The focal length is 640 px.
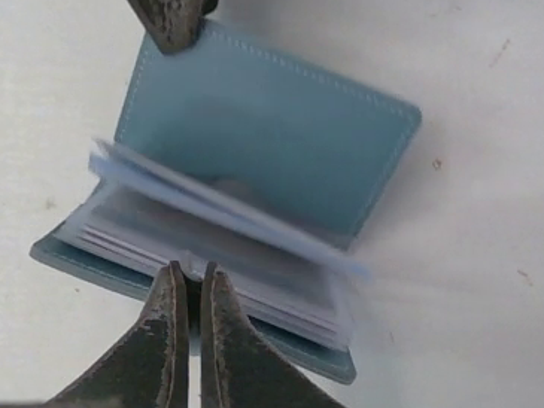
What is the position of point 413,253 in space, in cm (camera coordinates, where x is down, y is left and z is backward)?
(2.1, -5.7, -27.2)

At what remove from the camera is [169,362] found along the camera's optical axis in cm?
9.0

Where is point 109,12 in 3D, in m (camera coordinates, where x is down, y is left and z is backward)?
(-0.081, 0.070, -0.269)

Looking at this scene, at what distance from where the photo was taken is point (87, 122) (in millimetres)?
261

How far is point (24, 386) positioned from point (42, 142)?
0.099 meters

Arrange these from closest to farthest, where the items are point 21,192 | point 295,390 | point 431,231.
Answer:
point 295,390, point 21,192, point 431,231

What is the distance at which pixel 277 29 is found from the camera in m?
0.277

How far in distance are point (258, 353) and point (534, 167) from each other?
222 mm

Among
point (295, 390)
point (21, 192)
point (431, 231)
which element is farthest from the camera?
point (431, 231)

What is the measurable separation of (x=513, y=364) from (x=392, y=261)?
6.4 centimetres

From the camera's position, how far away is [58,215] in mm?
254

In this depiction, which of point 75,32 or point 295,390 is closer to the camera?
point 295,390

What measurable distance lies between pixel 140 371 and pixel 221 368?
0.037 feet

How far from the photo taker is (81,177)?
257 millimetres

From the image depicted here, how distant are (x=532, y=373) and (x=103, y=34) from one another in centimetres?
22.5

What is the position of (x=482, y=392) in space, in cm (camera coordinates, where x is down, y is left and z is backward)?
(7.6, -8.4, -26.8)

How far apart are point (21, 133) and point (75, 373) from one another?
0.329 ft

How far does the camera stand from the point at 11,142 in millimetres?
256

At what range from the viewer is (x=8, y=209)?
0.826 feet

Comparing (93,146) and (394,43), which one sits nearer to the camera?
(93,146)

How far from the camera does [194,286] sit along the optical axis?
5.21 inches

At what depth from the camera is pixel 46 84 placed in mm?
261

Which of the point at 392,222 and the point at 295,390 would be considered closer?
the point at 295,390
